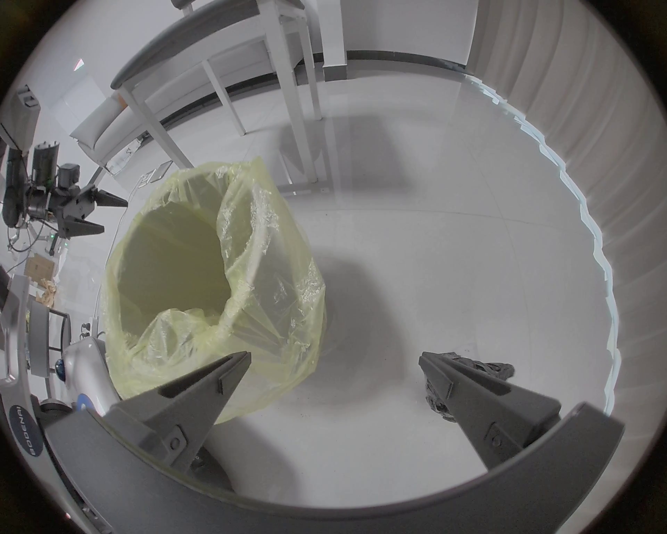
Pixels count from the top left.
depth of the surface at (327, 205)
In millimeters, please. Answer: roughly 418mm
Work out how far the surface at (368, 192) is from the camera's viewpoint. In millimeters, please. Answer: roughly 422mm
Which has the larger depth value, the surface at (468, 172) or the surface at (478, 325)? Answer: the surface at (468, 172)
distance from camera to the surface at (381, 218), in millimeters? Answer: roughly 391mm
